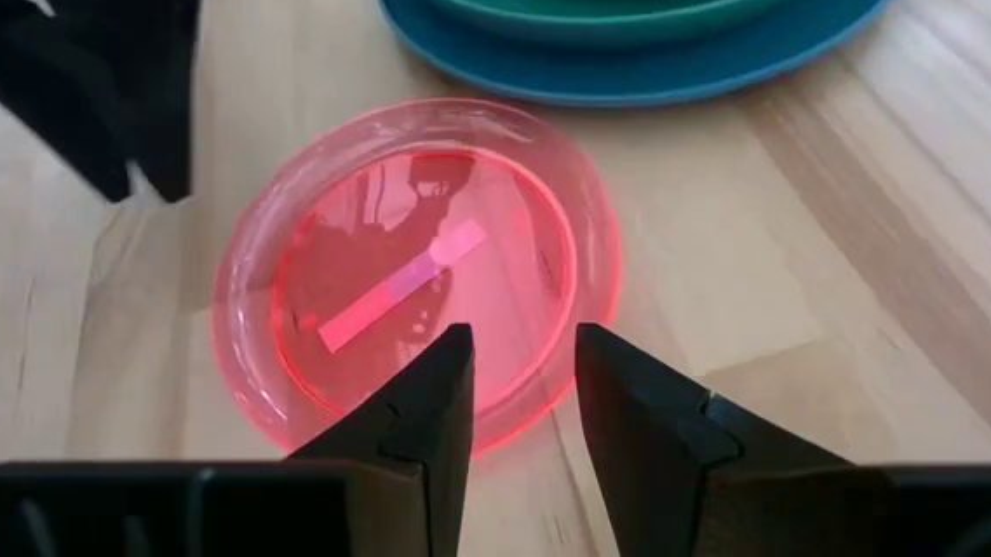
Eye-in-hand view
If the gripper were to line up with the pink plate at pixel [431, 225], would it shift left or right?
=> Left
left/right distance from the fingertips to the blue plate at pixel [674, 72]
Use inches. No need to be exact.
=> Right by 3 in
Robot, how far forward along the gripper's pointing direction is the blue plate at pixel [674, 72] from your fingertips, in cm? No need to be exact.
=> 14 cm
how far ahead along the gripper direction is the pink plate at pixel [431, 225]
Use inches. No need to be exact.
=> 5 in
